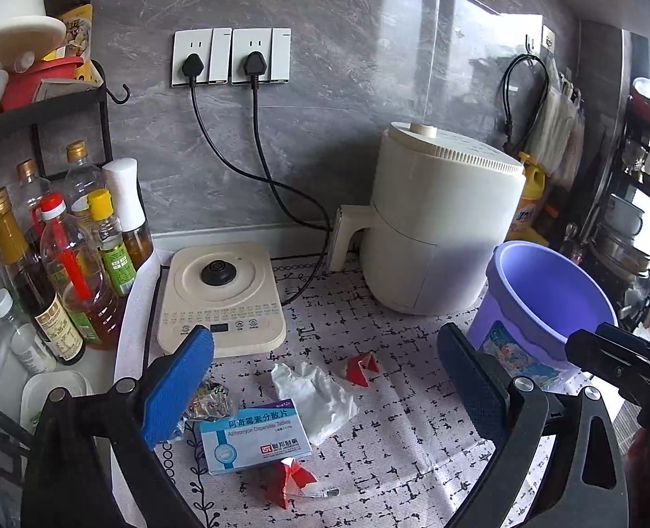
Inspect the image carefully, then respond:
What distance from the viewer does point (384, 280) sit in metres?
0.403

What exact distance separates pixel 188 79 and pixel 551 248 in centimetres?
93.3

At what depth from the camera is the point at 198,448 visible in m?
0.229

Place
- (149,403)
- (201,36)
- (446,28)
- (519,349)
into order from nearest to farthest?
(149,403)
(519,349)
(201,36)
(446,28)

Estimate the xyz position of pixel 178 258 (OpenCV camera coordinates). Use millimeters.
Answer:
(-248, -6, 431)

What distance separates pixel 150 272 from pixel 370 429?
0.394 metres

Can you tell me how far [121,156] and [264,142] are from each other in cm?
24.2

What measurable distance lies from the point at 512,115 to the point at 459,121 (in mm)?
176

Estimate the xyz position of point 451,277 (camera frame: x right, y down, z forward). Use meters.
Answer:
(0.177, 0.020, 0.365)

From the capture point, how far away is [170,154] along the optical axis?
370 millimetres

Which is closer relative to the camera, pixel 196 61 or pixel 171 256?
pixel 196 61

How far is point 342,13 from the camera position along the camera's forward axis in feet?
0.998

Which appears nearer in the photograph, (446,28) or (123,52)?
(123,52)

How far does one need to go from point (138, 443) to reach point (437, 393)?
34.7 cm

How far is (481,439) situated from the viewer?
25.2 cm

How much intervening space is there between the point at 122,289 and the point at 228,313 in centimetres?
17.6

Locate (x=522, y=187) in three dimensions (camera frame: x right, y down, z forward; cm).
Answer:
(27.7, -10.2, 31.2)

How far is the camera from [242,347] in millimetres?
317

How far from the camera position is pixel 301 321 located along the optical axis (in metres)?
0.395

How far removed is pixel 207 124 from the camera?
36.2 cm

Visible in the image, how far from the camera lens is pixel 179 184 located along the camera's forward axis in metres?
0.405

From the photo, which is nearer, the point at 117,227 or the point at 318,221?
the point at 117,227

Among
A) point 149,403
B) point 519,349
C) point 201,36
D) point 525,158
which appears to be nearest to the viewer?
point 149,403
